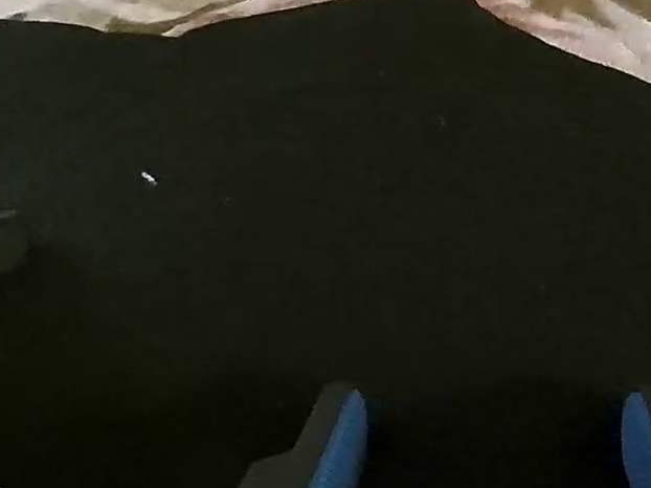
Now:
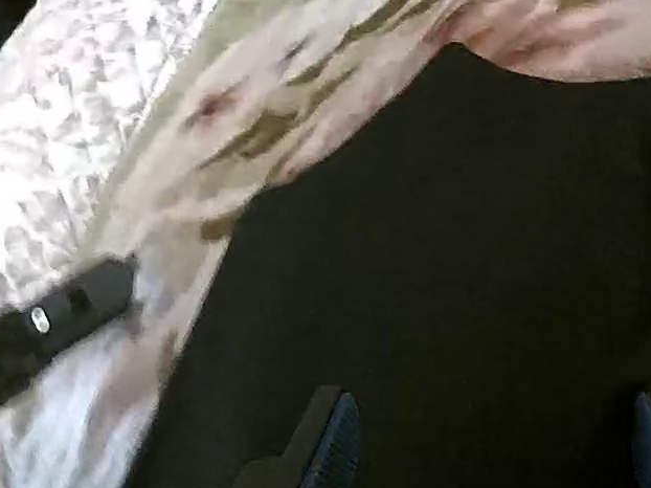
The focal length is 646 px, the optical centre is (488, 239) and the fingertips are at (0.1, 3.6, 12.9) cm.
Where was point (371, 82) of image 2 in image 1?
out of view
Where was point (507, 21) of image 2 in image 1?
out of view
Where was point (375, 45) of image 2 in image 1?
out of view
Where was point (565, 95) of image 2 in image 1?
[542, 49]
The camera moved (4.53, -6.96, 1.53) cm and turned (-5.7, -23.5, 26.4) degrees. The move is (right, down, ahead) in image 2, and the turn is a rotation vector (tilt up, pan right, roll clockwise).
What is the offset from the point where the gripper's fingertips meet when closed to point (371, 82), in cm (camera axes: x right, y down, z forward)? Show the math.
Match in image 1: out of view, so can't triangulate
Depth ≈ 32.3 cm
Right of the camera ≈ -6.1 cm
Down from the camera ≈ -8.1 cm
From the fingertips = (right, down, depth) − fingertips = (-6.1, -8.1, 32.3) − (0.1, 3.6, 12.9) = (-6.2, -11.7, 19.4) cm
Between the fingers? no
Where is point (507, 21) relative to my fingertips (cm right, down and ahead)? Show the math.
Match in image 1: out of view, so can't triangulate
Depth ≈ 25.9 cm
Right of the camera ≈ 0.8 cm
Down from the camera ≈ -9.1 cm
From the fingertips = (right, down, depth) − fingertips = (0.8, -9.1, 25.9) − (0.1, 3.6, 12.9) = (0.7, -12.7, 13.0) cm
Between the fingers? no
